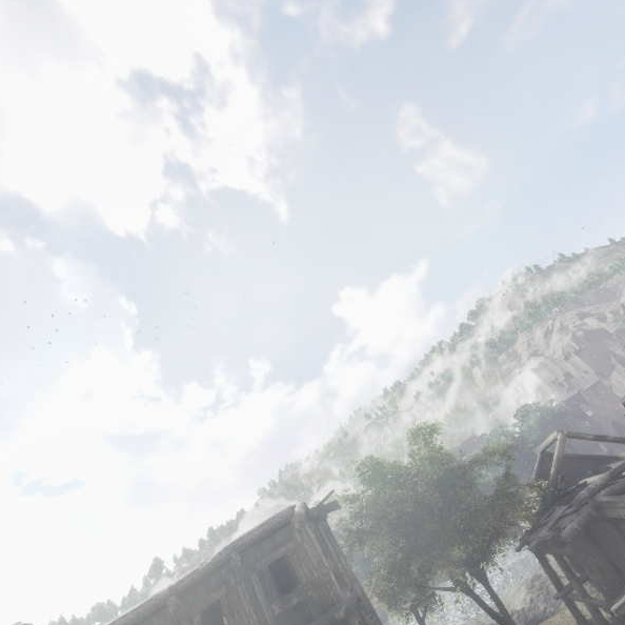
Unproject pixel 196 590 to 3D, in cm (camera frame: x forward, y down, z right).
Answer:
(1019, 869, -363)

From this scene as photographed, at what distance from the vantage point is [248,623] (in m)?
9.61

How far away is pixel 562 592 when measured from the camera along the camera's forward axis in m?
17.6

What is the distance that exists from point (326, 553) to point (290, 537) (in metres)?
2.33

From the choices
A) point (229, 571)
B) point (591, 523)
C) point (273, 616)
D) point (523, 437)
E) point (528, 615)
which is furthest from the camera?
point (523, 437)

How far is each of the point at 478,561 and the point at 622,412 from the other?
189 feet

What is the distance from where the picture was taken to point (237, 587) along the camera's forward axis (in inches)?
397

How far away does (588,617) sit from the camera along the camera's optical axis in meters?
19.8

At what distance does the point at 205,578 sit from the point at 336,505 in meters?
5.95

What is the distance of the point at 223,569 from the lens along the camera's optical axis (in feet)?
33.6

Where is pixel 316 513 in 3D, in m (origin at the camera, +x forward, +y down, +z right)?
(12.46, 7.60, 0.12)

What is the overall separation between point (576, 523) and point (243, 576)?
15.7 m

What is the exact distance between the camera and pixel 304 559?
10272mm

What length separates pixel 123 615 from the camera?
10.1 meters

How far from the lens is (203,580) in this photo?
10.3 meters

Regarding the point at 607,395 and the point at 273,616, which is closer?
the point at 273,616

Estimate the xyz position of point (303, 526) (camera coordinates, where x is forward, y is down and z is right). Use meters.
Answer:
(10.70, 6.95, -0.31)

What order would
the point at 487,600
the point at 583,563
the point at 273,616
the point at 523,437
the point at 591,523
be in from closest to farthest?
the point at 273,616, the point at 583,563, the point at 591,523, the point at 487,600, the point at 523,437

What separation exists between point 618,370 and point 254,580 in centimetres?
7999

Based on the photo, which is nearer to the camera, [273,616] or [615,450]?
[273,616]

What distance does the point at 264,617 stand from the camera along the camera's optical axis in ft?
31.6

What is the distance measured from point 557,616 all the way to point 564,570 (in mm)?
9843

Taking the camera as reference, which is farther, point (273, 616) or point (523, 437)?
point (523, 437)
